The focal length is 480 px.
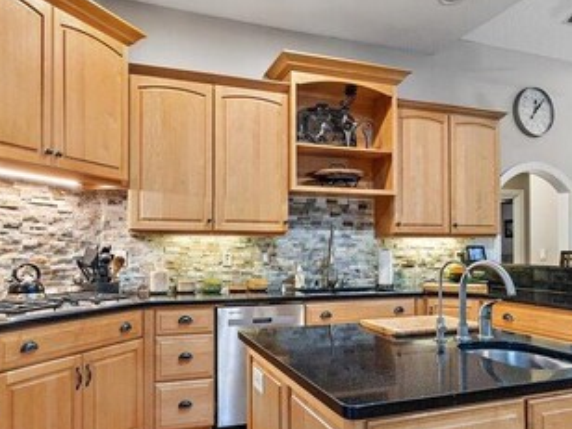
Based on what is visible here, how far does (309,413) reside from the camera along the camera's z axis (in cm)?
130

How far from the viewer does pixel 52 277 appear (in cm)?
316

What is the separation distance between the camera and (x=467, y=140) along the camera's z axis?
4400 mm

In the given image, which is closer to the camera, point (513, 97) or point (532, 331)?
point (532, 331)

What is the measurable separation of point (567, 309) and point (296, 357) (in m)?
2.04

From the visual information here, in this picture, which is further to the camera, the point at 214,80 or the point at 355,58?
the point at 355,58

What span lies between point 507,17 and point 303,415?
461 cm

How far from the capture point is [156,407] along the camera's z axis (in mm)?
3054

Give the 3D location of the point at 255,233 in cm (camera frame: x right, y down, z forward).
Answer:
(-23, 15, 373)

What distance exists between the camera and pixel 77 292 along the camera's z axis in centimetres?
322

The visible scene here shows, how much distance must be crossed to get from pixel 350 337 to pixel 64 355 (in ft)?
4.91

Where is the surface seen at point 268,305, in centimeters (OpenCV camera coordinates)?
(-12, 63, 331)

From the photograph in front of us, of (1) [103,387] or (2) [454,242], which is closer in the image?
(1) [103,387]

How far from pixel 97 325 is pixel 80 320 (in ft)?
0.44

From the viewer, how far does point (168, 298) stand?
3.26 m

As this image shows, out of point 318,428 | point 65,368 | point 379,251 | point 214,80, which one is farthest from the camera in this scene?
point 379,251

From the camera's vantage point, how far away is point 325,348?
167cm

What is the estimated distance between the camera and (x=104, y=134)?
3101 millimetres

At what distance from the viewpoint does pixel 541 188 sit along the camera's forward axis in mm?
6661

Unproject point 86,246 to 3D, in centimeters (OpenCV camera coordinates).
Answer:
(-139, 23, 341)

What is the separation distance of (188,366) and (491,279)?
8.44 feet

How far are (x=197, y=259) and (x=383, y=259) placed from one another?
1586 mm

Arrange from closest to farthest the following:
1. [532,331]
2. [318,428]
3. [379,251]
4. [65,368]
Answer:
[318,428] → [65,368] → [532,331] → [379,251]
